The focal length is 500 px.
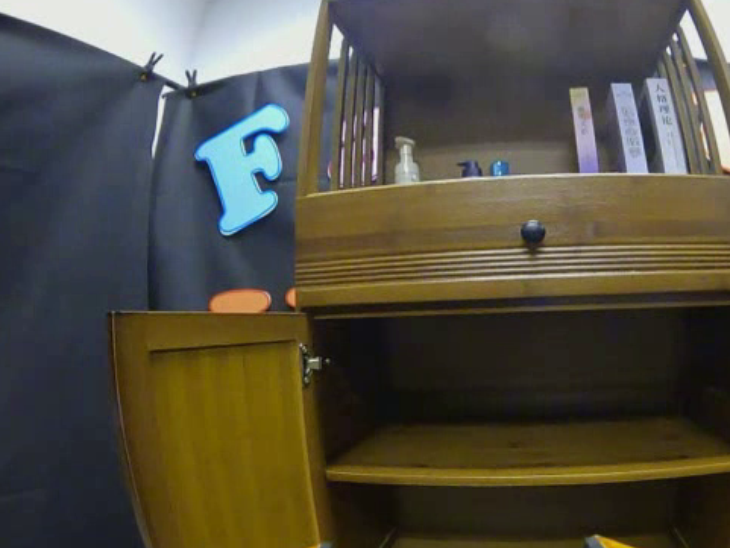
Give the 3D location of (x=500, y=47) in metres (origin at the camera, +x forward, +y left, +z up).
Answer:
(0.739, -0.208, 0.454)

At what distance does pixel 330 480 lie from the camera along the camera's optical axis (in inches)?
22.58

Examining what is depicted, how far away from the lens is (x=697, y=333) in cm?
61.4

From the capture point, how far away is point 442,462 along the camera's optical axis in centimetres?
53.9

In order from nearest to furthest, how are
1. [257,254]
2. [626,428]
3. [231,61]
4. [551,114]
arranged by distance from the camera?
[626,428] → [551,114] → [257,254] → [231,61]

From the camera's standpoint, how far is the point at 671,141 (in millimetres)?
621

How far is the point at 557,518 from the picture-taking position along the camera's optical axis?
2.451 feet

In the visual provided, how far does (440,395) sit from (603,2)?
800 mm

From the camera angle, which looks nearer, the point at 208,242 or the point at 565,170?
the point at 565,170

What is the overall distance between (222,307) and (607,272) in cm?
87.1

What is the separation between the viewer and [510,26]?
0.67 meters

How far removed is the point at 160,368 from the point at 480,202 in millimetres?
362

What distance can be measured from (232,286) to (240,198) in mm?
235

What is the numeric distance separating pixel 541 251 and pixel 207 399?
362 mm

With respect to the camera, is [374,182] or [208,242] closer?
[374,182]

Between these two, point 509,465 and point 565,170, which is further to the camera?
point 565,170

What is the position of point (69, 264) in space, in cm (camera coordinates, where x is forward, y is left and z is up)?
(89.9, 63.6, 4.5)

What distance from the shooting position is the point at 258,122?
1147mm

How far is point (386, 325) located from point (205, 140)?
750mm

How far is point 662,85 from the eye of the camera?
63.7 centimetres

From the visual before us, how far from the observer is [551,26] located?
651 millimetres

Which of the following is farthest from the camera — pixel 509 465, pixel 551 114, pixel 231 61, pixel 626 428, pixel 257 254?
pixel 231 61

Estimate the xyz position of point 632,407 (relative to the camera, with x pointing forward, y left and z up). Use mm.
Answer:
(721, -462, -259)
